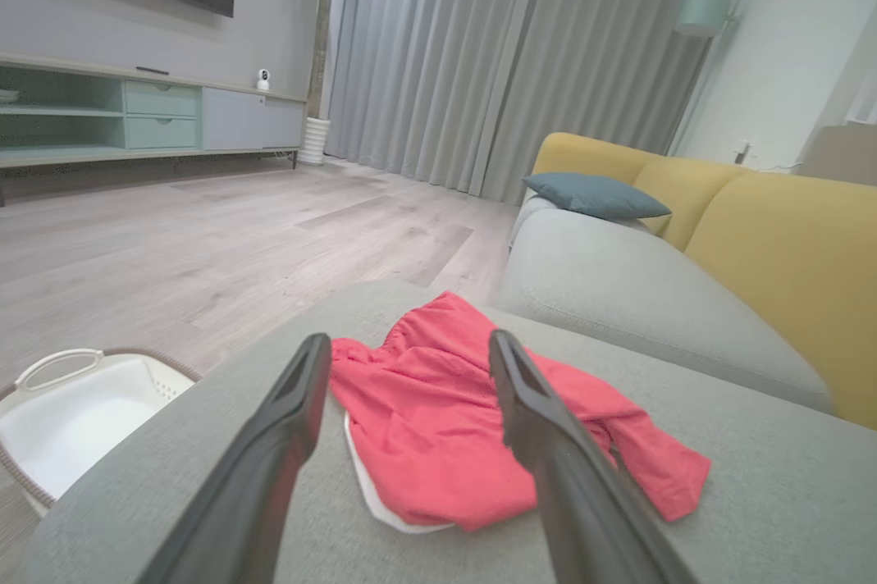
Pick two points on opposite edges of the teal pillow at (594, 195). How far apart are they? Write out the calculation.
Real size ≈ 63.9 cm
Opposite edges: (524, 178), (669, 214)
Size in the image = √((669 − 524)² + (214 − 178)²) = 149 px
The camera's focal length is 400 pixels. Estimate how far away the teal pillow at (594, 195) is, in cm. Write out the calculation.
Distance from the camera = focal length × real size / size in the image = 400 × 63.9 / 149 = 171.5 cm
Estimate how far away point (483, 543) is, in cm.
23.3
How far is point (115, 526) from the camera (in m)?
0.212
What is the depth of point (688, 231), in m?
1.553
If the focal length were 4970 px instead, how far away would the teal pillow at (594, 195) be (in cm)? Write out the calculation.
Distance from the camera = focal length × real size / size in the image = 4970 × 63.9 / 149 = 2131.4 cm
